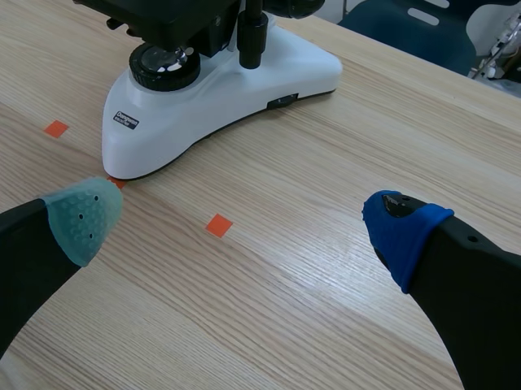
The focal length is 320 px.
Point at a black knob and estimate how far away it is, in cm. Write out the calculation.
Pixel: (161, 71)
Endpoints: (129, 63), (198, 75)
Apparent size = √((198 − 129)² + (75 − 63)²) = 70 px
Physical size ≈ 6.3 cm
Distance from the camera = focal length × physical size ÷ apparent size = 320 × 6.3 ÷ 70 = 28.8 cm
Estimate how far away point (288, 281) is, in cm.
28.6
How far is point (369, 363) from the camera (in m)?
0.258
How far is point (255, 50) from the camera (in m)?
0.302
